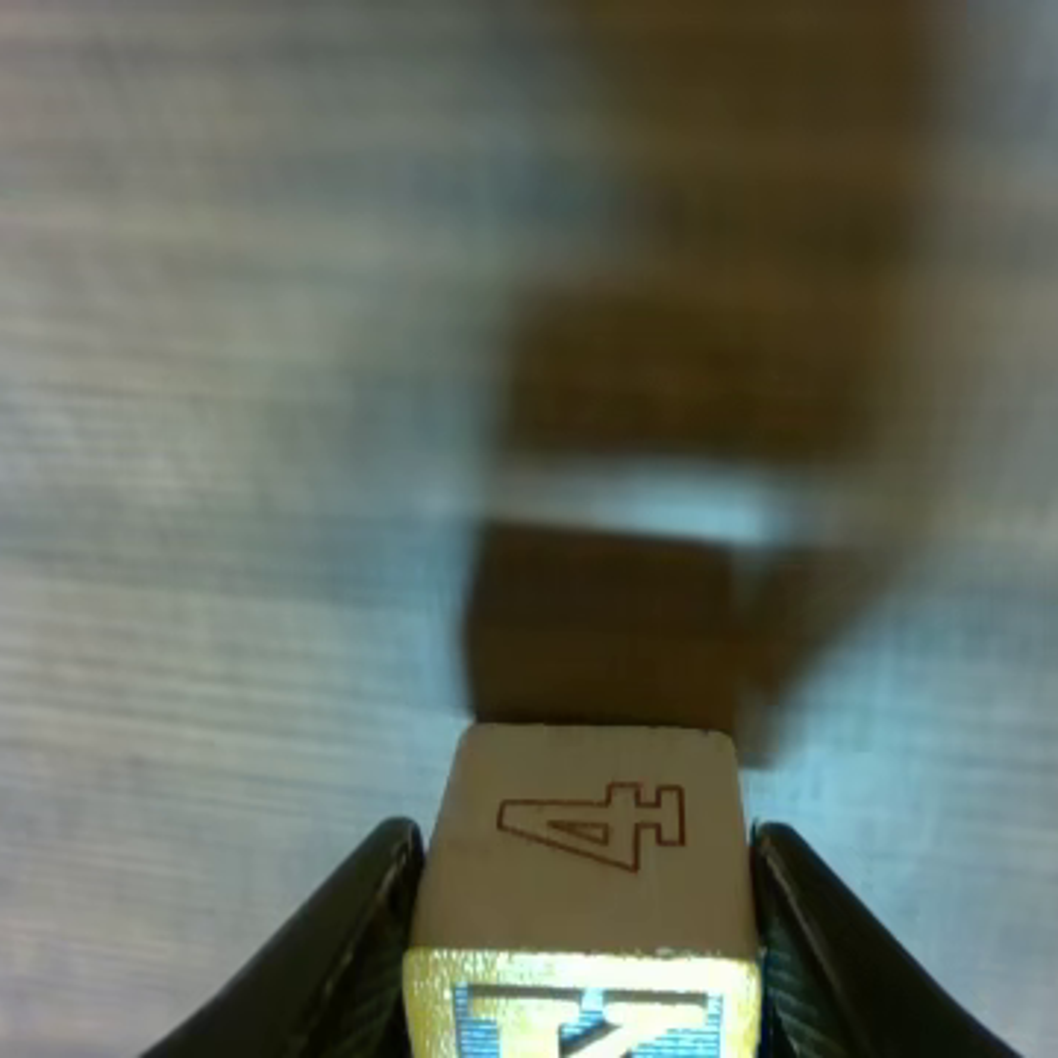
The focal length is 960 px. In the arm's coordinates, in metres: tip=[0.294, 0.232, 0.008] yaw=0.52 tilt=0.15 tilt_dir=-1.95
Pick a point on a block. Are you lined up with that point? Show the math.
Block: pixel (580, 938)
Going straight down, the gripper lands at: (580, 875)
Error right in the picture ≈ 0.002 m
Error up in the picture ≈ 0.010 m (measured parallel to the ground, though from here the point appears below the landing spot)
Picture right, in the arm's axes = (cos(yaw), sin(yaw)) = (cos(0.52), sin(0.52)) = (0.868, 0.497)
Picture up, in the arm's axes = (-sin(yaw), cos(yaw)) = (-0.497, 0.868)
Move = error right · picture right + error up · picture up = 0.002 · (0.868, 0.497) + 0.010 · (-0.497, 0.868) = (-0.003, 0.010) m
New position = tip + move = (0.294, 0.232) + (-0.003, 0.010) = (0.291, 0.242) m
Distance to move = √((-0.003)² + 0.010²) = 0.010 m
Lined up (within 0.02 m)? 0.010 < 0.02, so yes
